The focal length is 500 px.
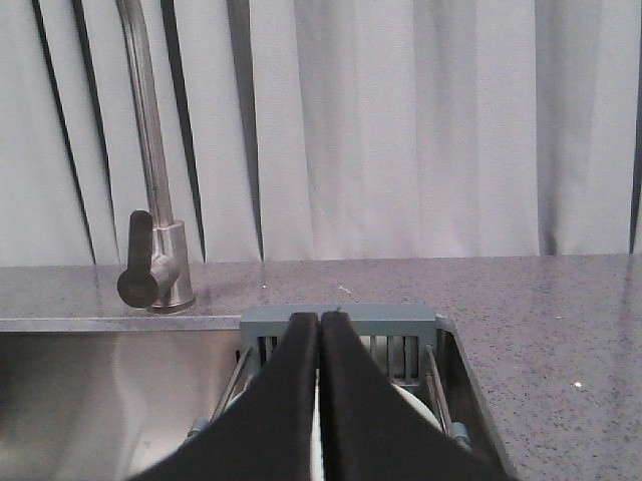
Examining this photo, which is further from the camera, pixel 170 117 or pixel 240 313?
pixel 170 117

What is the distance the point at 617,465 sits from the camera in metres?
0.275

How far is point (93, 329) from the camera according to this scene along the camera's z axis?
512mm

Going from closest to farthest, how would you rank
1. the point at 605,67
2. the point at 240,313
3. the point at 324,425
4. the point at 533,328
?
1. the point at 324,425
2. the point at 533,328
3. the point at 240,313
4. the point at 605,67

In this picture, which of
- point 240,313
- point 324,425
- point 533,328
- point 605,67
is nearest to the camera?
point 324,425

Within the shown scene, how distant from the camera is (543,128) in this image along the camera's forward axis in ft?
1.928

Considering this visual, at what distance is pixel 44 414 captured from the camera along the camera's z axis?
0.527m

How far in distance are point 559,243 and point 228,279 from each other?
403 mm

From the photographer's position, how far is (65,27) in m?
0.613

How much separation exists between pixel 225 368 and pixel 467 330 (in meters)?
0.237

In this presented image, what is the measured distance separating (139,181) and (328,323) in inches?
23.76

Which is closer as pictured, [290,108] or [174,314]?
[174,314]

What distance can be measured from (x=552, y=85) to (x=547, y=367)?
35.8 cm

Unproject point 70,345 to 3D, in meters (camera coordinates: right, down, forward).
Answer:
(-0.257, 0.121, 0.514)

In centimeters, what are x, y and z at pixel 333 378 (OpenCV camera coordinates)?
(0.2, 2.6, 8.6)

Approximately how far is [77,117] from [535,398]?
61.2cm

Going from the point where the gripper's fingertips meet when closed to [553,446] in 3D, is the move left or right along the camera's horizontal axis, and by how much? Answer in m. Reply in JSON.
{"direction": "right", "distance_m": 0.134}

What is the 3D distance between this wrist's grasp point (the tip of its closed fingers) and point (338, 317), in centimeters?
1.3

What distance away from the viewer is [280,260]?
65.3 centimetres

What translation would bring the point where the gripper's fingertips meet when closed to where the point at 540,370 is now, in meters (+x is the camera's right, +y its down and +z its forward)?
(0.160, 0.075, 0.247)

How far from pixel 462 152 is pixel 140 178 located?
41.1 centimetres

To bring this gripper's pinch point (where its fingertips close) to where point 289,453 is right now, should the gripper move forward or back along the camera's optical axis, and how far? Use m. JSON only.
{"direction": "back", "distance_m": 0.057}

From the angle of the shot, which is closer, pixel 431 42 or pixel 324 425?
pixel 324 425

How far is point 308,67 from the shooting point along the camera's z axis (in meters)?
0.595

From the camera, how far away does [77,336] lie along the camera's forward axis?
20.17 inches

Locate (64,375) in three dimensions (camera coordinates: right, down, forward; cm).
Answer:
(-26.6, 15.4, 51.9)

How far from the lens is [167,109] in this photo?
24.48 inches
